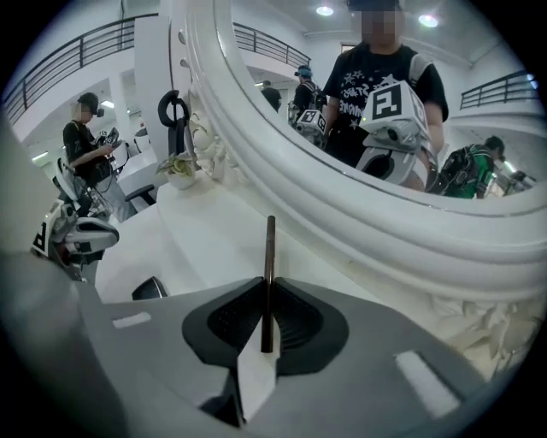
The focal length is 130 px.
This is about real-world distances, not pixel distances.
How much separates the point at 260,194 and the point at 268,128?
3.27 inches

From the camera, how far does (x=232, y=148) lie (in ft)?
0.46

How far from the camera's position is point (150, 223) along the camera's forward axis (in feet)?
1.00

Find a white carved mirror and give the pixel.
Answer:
(342, 215)

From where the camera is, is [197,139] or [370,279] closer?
[370,279]

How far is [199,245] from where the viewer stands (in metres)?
0.16

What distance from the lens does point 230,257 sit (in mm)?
149

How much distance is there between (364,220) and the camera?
7.2 centimetres

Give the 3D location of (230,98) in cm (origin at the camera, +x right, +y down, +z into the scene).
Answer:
(-4.5, -13.0, 11.0)

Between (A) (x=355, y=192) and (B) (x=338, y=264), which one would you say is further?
(B) (x=338, y=264)

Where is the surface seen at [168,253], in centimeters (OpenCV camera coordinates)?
(-23.1, 8.4, 24.1)

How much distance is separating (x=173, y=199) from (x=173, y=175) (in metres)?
0.05

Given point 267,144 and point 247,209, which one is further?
point 247,209

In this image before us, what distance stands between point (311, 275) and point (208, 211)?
185mm

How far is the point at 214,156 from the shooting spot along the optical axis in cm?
20.7

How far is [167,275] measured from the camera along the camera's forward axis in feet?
0.67

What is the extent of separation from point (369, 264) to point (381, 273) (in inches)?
0.49

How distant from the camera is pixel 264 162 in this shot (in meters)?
0.11
